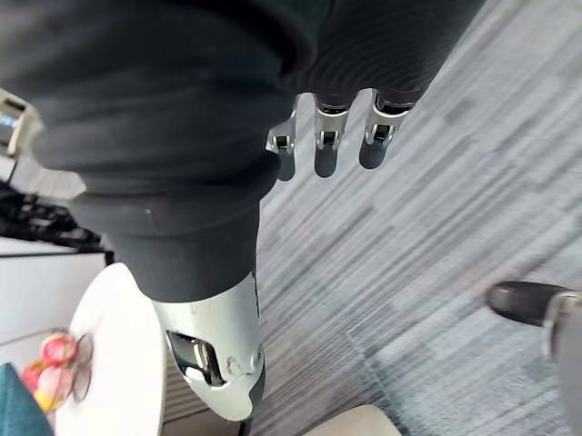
foreground pick, the point at (483, 100) vs the point at (71, 374)	the point at (483, 100)
the point at (440, 114) vs the point at (349, 87) nearer camera	the point at (349, 87)
the point at (249, 255) range from camera	74 mm
